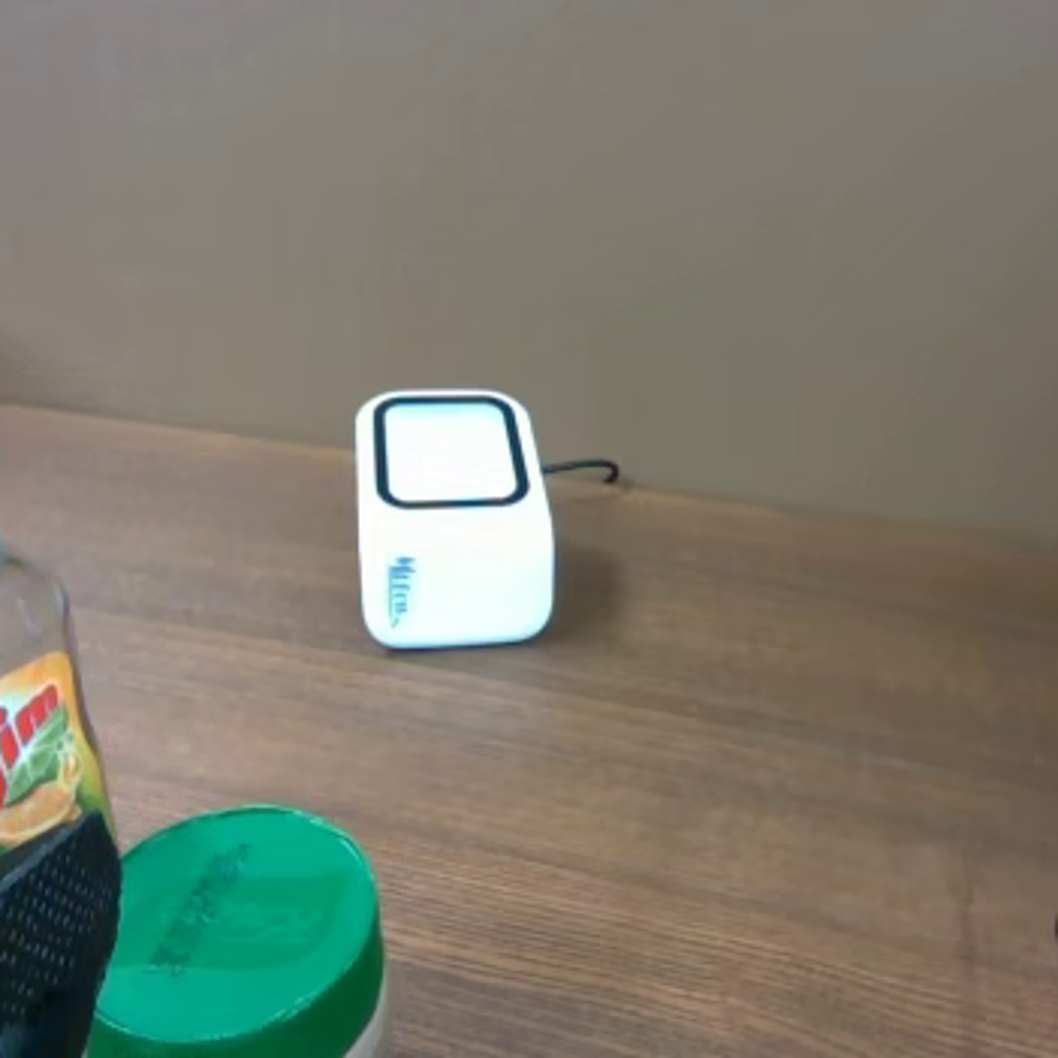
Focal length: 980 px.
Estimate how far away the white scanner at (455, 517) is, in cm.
44.9
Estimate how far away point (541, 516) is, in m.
0.456
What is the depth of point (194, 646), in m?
0.450
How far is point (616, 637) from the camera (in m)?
0.479
